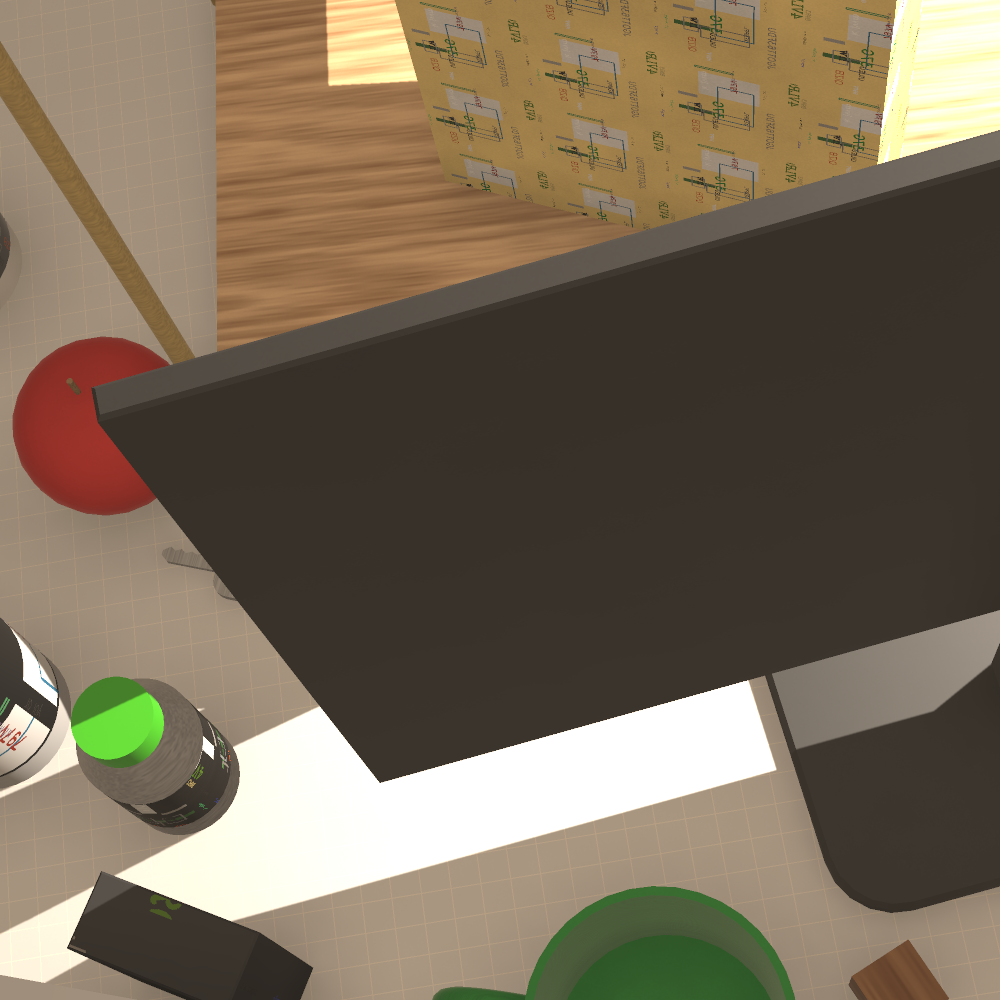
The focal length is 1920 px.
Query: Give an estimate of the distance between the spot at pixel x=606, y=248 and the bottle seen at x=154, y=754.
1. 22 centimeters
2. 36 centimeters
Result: 2
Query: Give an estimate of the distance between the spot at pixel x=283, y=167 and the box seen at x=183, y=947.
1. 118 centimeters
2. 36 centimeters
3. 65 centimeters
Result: 2
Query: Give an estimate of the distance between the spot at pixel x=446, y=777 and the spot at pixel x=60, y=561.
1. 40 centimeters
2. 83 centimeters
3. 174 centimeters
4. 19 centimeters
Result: 4
